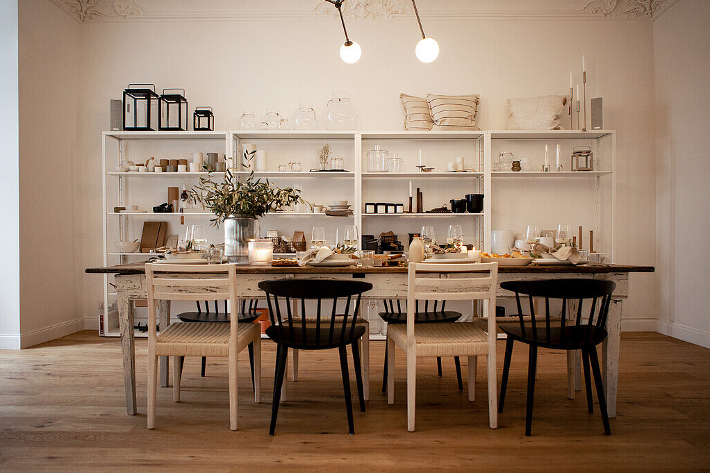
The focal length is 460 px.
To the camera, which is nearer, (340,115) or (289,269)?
(289,269)

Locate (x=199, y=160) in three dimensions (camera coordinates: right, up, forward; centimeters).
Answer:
(-160, 78, 467)

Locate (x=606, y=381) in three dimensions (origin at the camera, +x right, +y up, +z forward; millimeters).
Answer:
(1368, -789, 2499)

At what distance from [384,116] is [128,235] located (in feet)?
10.1

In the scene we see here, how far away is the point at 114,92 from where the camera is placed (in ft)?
16.2

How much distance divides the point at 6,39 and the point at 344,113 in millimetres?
3138

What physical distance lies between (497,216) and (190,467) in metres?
3.90

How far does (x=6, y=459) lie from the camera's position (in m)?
2.04

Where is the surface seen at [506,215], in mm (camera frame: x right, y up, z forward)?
(1631, 225, 4924)

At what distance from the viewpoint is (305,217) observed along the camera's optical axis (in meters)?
4.96

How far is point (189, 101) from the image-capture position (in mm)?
4988

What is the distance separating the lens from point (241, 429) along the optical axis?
2.36 metres

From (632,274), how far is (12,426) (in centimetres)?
536

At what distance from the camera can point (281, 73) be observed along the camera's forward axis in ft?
16.3

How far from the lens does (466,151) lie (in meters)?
4.92

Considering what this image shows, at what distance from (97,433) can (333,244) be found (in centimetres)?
298

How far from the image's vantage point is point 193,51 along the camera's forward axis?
16.3ft

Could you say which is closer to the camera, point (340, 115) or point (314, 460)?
point (314, 460)

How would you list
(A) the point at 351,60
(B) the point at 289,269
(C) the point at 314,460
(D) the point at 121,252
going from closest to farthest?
(C) the point at 314,460
(B) the point at 289,269
(A) the point at 351,60
(D) the point at 121,252

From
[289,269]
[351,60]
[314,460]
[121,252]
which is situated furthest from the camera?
[121,252]

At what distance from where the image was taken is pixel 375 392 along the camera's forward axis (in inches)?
117

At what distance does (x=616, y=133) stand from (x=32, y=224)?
589 centimetres

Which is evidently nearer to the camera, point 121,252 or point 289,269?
point 289,269
